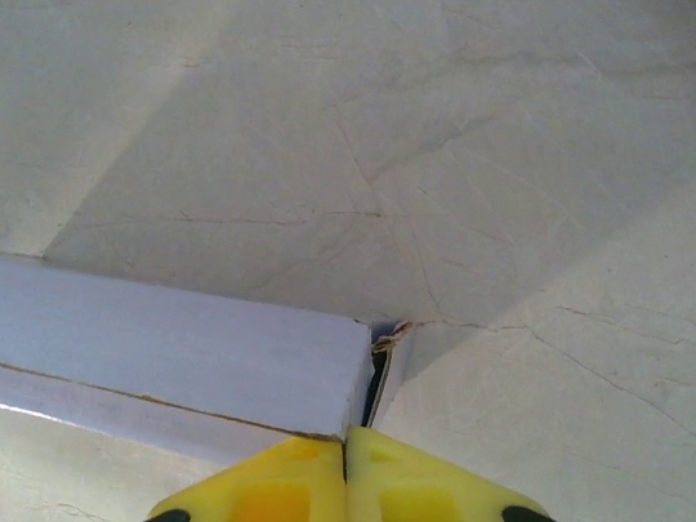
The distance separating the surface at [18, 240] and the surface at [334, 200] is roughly 17.8 centimetres.
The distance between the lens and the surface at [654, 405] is 21.3 centimetres.
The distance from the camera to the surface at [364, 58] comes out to 24.4 centimetres.
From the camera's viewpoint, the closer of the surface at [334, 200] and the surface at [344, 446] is the surface at [344, 446].
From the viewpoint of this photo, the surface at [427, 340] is 23.1 centimetres away.
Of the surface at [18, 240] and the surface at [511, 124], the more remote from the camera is the surface at [18, 240].
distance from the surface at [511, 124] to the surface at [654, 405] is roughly 13.5 centimetres
